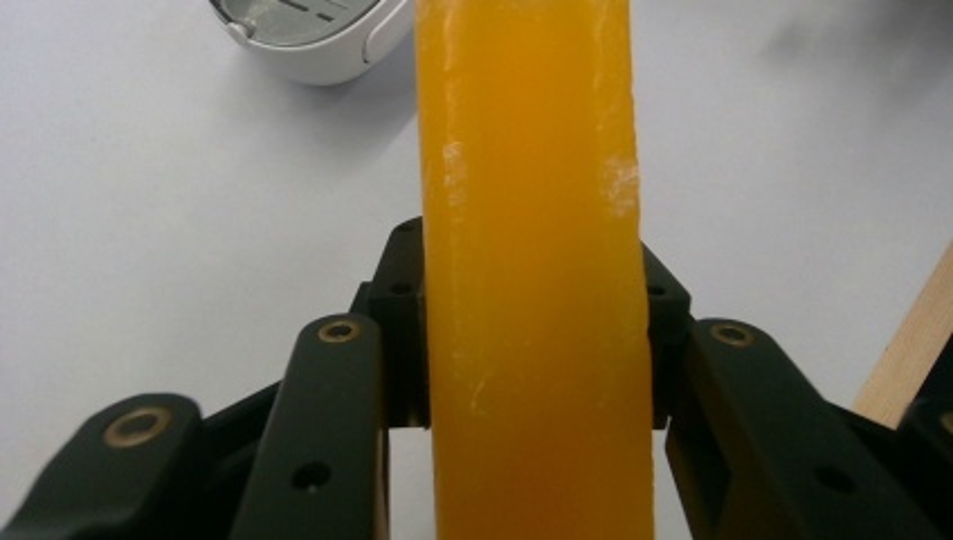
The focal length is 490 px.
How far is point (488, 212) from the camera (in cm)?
7.5
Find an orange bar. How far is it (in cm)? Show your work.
Position in the image: (538, 311)
Edges: (428, 273), (641, 265)
Span in the image = √((641 - 428)² + (273 - 265)²) = 213 px
Physical span ≈ 3.4 cm
Distance = focal length × physical span / span in the image = 490 × 3.4 / 213 = 7.8 cm
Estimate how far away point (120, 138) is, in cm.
23.1
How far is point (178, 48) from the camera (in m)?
0.244
